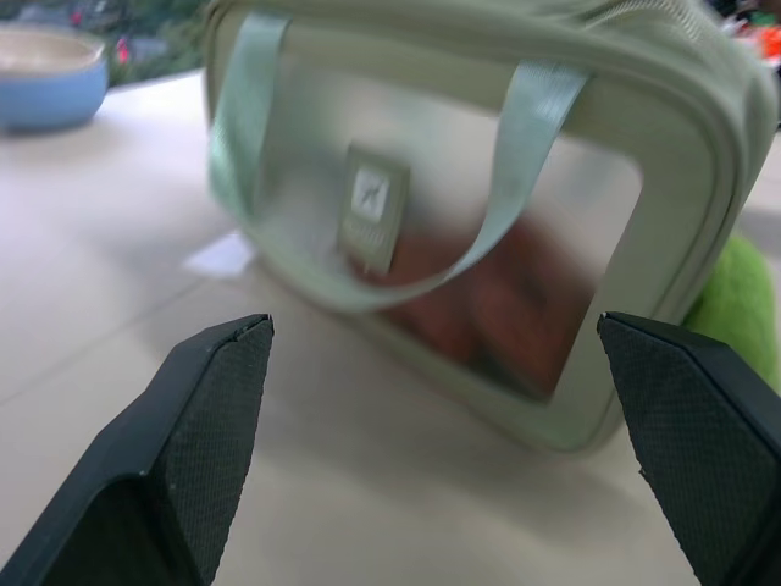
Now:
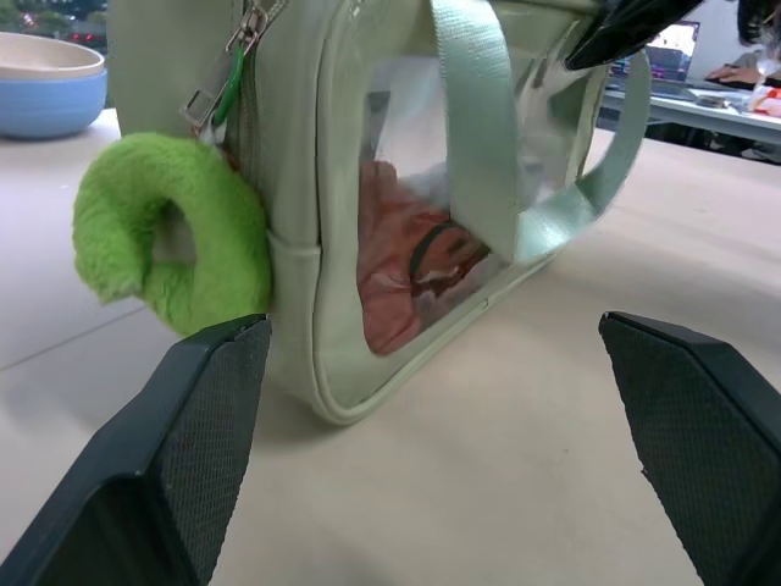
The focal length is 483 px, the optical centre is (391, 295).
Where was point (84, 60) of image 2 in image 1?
[81, 54]
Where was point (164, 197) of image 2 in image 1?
moved
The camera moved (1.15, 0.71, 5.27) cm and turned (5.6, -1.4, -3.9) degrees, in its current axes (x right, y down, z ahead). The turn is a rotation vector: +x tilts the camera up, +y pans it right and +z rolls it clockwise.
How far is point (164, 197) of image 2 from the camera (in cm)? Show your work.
In image 1: it moved, so can't triangulate
Estimated depth ≈ 13.9 cm
